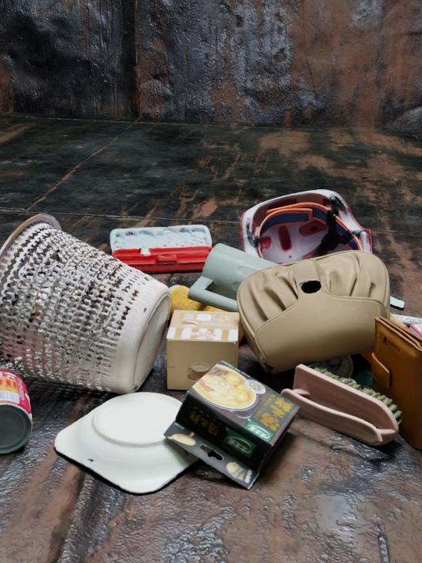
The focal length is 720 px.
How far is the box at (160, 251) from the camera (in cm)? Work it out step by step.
Edges: (111, 251), (211, 247)
Physical size ~ 19.6 cm
Apparent size = sqrt((211 - 111)**2 + (251 - 247)**2) = 100 px
Depth = focal length * physical size / apparent size = 720 * 19.6 / 100 = 141.1 cm
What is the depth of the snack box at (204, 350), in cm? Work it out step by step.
Edges: (186, 310), (186, 390)
Physical size ~ 10.8 cm
Apparent size = 390 - 310 = 80 px
Depth = focal length * physical size / apparent size = 720 * 10.8 / 80 = 97.2 cm
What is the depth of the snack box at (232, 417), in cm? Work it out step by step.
Edges: (187, 391), (275, 446)
Physical size ~ 11.8 cm
Apparent size = sqrt((275 - 187)**2 + (446 - 391)**2) = 104 px
Depth = focal length * physical size / apparent size = 720 * 11.8 / 104 = 81.7 cm
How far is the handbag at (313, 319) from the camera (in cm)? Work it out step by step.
Edges: (242, 327), (389, 292)
Physical size ~ 19.9 cm
Apparent size = sqrt((389 - 242)**2 + (327 - 292)**2) = 151 px
Depth = focal length * physical size / apparent size = 720 * 19.9 / 151 = 94.9 cm
